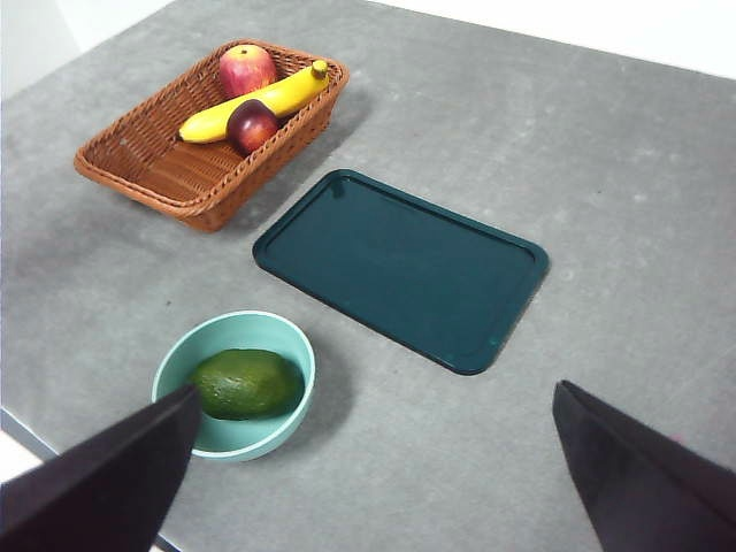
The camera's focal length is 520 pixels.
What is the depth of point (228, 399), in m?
0.390
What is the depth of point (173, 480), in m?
0.109
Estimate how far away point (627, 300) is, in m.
0.472
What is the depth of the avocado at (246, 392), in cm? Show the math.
Physical size ≈ 5.2 cm
Edge pixels: (246, 350), (246, 419)
Size in pixels = 419 − 350 = 69 px
Depth = focal length × physical size / size in pixels = 520 × 5.2 / 69 = 39.2 cm
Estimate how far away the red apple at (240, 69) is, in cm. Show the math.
Physical size ≈ 6.9 cm
Edge pixels: (220, 77), (271, 58)
Size in pixels = √((271 − 220)² + (77 − 58)²) = 54 px
Depth = focal length × physical size / size in pixels = 520 × 6.9 / 54 = 66.4 cm
